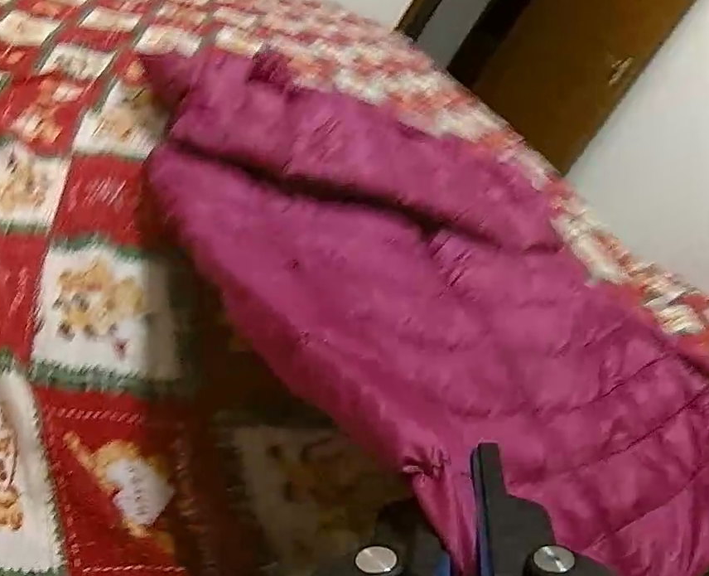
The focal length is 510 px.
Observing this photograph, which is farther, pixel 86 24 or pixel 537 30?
pixel 537 30

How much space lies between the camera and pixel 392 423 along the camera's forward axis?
4.18 inches

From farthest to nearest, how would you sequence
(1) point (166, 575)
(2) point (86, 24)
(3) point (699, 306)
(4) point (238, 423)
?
(3) point (699, 306)
(2) point (86, 24)
(4) point (238, 423)
(1) point (166, 575)

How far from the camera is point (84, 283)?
235 millimetres

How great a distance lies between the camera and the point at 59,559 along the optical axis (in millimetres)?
139

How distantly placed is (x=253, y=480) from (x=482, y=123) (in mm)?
771

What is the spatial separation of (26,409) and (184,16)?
57.5 centimetres

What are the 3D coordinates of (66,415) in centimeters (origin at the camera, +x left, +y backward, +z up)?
(12.0, -18.3, -4.7)

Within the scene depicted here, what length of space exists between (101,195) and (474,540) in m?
0.29

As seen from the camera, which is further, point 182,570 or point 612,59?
point 612,59

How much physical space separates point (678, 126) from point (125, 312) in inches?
90.56

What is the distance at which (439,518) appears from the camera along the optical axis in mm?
86

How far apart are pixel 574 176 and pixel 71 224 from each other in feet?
8.08

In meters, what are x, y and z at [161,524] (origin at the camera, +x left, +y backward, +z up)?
(0.077, -0.172, -0.085)

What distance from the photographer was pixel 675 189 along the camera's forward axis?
6.016 feet

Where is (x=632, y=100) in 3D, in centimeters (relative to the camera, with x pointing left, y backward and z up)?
(-125.3, -206.7, 91.8)

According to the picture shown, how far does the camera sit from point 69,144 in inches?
12.08

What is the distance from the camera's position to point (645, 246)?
1941 millimetres

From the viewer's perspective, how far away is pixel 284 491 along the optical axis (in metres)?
0.20

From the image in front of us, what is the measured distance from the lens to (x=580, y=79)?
2.26 meters

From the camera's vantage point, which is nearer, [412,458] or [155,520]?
[412,458]

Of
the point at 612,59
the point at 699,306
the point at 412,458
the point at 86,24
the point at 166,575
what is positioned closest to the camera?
the point at 412,458

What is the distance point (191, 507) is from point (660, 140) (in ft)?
7.67
